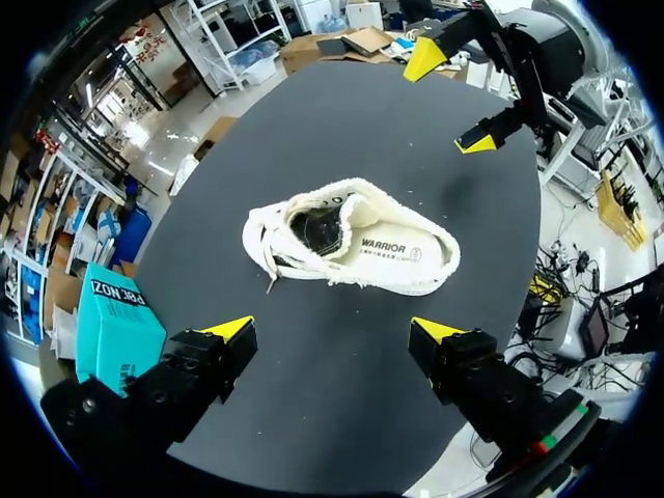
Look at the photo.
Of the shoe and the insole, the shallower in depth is the shoe.
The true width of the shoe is 4 inches.
